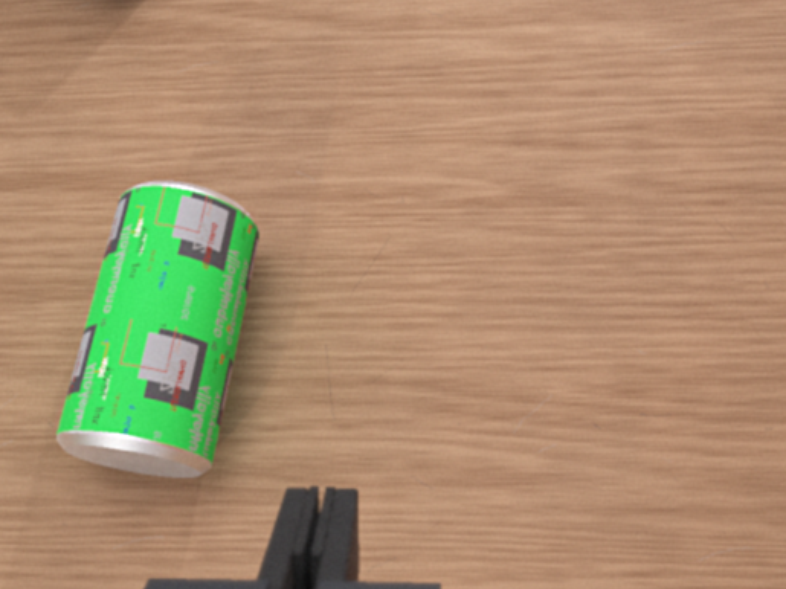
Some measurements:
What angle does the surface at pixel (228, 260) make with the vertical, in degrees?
~28 deg
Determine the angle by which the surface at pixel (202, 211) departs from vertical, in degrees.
~58 deg
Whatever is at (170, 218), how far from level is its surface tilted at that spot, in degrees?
~10 deg
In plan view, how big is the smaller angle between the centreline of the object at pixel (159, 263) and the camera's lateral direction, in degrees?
~82 deg
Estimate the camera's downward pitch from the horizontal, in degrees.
~66 deg
